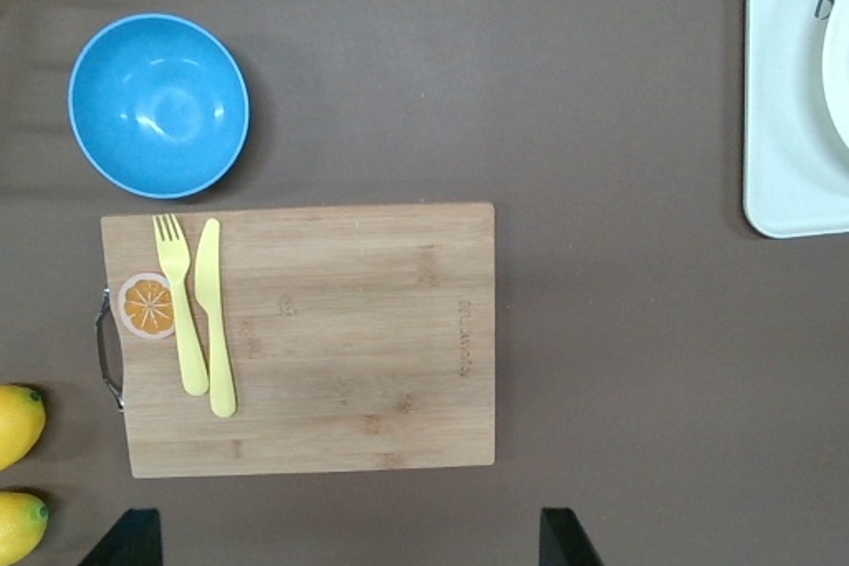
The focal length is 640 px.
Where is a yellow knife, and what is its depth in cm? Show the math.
Position in the image: (209, 272)
Opposite edges: (204, 228), (222, 415)
Size in pixels = √((222 − 204)² + (415 − 228)²) = 188 px
Actual size ≈ 16.5 cm
Depth = focal length × actual size ÷ size in pixels = 640 × 16.5 ÷ 188 = 56.2 cm
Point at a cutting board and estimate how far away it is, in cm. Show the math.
Position in the image: (359, 306)
Opposite edges: (121, 346), (494, 333)
Size in pixels = √((494 − 121)² + (346 − 333)²) = 373 px
Actual size ≈ 32.3 cm
Depth = focal length × actual size ÷ size in pixels = 640 × 32.3 ÷ 373 = 55.4 cm
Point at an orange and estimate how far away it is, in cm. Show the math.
Position in the image: (146, 306)
Opposite edges: (145, 273), (145, 338)
Size in pixels = 338 − 273 = 65 px
Actual size ≈ 5.6 cm
Depth = focal length × actual size ÷ size in pixels = 640 × 5.6 ÷ 65 = 55.1 cm
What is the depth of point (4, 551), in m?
0.550
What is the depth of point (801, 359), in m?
0.582
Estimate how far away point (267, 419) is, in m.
0.570
